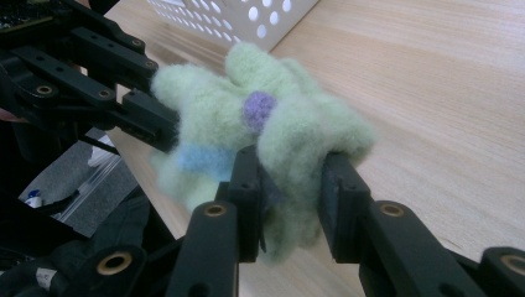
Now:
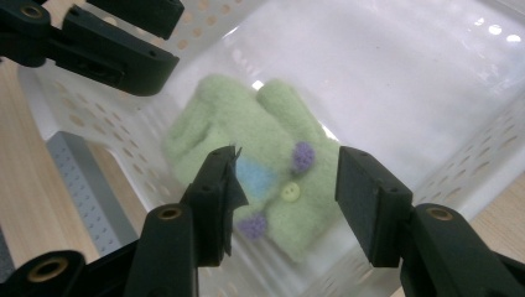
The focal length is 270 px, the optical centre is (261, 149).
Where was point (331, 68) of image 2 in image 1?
out of view
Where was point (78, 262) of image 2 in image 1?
on the gripper
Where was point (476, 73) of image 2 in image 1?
out of view
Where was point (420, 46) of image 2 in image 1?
out of view
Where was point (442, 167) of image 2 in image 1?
out of view
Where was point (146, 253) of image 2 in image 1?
on the gripper
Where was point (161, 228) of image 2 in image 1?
on the gripper
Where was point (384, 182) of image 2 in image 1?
on the gripper
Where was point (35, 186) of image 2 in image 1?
hidden
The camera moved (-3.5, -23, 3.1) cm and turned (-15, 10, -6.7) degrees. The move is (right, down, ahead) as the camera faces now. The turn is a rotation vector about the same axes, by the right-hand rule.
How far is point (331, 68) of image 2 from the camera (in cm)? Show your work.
Same point in image 1: out of view, so can't triangulate
Depth ≈ 20.0 cm
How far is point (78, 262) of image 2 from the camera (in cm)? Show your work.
Same point in image 1: it moves with the camera, so can't triangulate
Depth ≈ 5.5 cm
